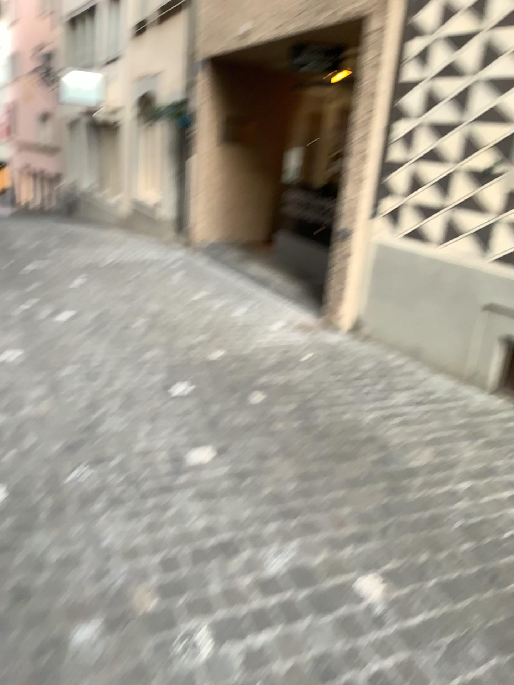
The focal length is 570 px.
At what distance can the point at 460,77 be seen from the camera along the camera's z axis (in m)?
3.59

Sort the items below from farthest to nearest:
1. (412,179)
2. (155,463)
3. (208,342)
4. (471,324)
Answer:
(208,342)
(412,179)
(471,324)
(155,463)

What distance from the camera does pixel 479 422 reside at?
10.6ft

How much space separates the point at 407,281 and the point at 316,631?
9.44 ft

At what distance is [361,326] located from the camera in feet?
15.1

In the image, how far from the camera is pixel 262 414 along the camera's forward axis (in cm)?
314

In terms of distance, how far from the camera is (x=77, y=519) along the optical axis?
215 cm

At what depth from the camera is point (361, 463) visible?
269 centimetres

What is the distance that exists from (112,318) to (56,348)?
812 millimetres

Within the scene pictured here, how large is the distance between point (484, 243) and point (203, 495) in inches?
91.7

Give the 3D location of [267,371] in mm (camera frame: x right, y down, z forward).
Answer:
(64, 209, 3797)

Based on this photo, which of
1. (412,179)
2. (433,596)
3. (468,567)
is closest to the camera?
(433,596)

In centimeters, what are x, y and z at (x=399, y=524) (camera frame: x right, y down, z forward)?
(55, 72, 224)

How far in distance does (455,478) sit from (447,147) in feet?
7.28

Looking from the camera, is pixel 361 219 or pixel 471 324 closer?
pixel 471 324

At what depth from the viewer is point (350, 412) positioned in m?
3.25

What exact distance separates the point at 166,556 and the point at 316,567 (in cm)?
52

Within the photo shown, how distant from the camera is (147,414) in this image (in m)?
3.04

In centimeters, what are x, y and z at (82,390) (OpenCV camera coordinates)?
(-101, 29, 329)

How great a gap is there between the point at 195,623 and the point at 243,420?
141cm

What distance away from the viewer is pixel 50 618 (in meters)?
1.70

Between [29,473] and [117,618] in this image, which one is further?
[29,473]

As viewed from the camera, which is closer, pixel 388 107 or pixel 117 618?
pixel 117 618
